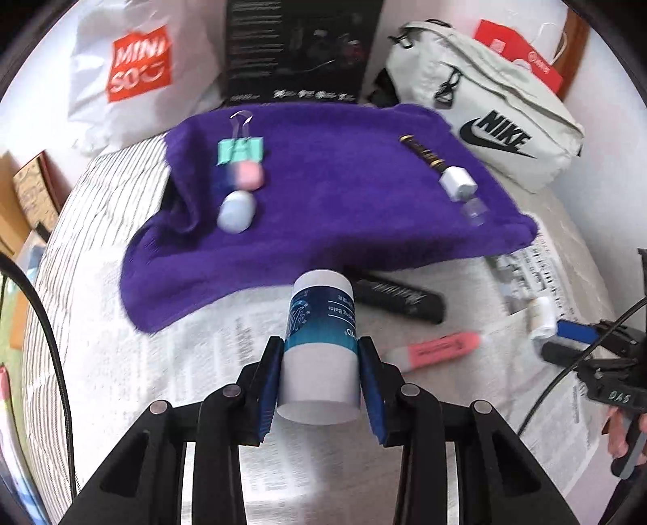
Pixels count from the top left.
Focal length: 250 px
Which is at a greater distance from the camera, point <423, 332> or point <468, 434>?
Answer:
Point <423, 332>
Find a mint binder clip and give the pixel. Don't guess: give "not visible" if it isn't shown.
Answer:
<240, 150>
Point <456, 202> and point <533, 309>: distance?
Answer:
14.2 cm
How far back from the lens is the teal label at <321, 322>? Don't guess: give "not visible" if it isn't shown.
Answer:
10.0 cm
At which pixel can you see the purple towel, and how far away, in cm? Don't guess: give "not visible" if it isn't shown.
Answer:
<344, 210>, 19.8 cm
